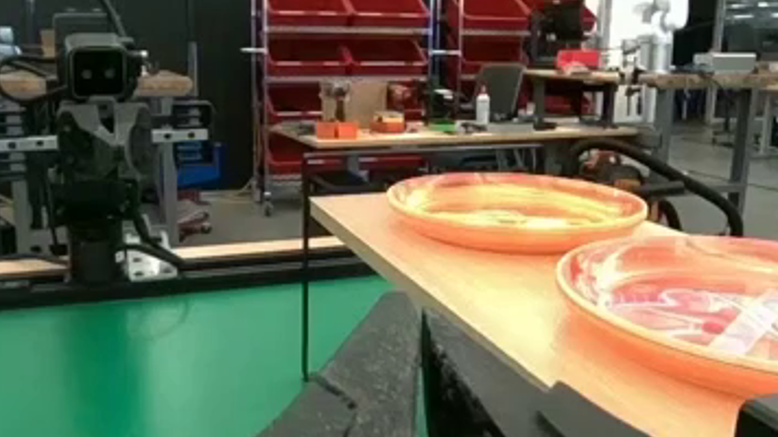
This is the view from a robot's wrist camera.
- How far away along the pointing direction is the translucent orange plate located at (759, 315) from the gripper fingertips, in cm? Tell me briefly.
- About 14.0 cm.
- Give me the in-plane correction for aiming the gripper at the translucent orange plate located at (759, 315). [cm] Tell me briefly.
- That's 15.1 cm right and 8.2 cm down.
